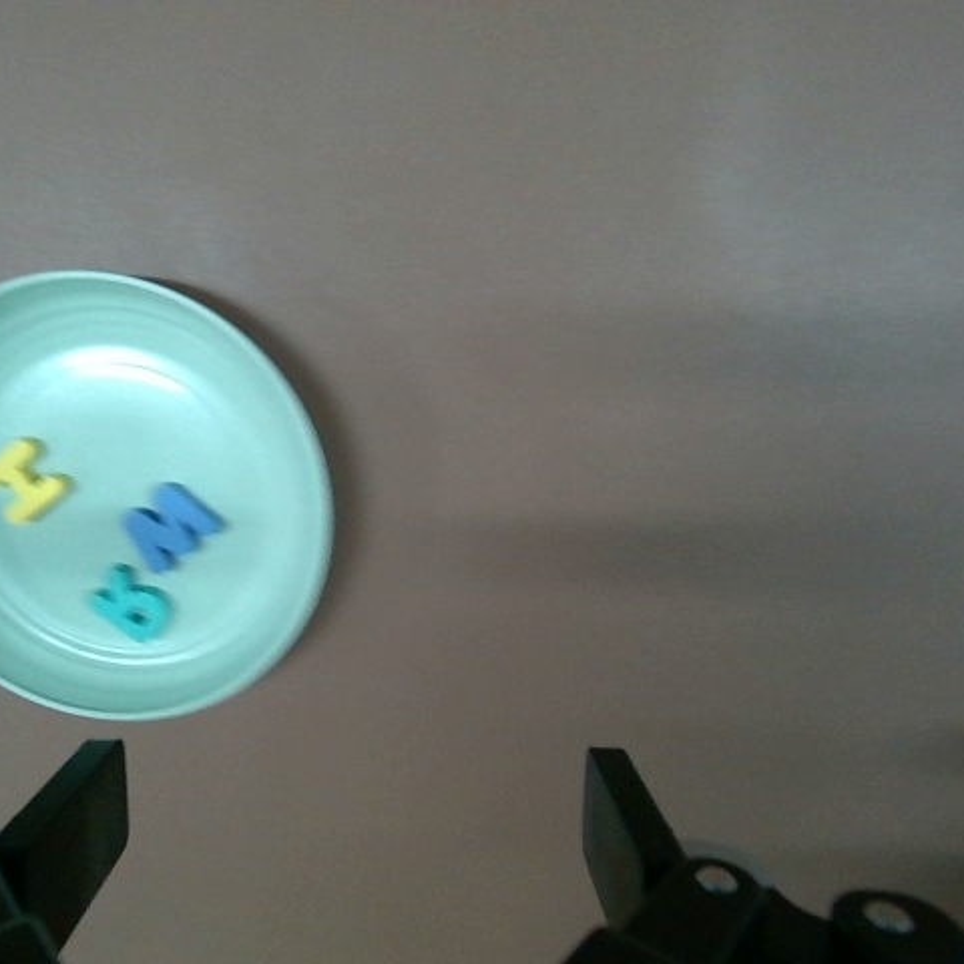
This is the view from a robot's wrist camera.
do i go right to grab the green plate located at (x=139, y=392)? Yes or no?
no
Which way, up or down in its own camera frame, should the end effector shift to point directly at the green plate?
up
How far does the TCP still need to travel forward to reach the level of the green plate?
18.5 centimetres
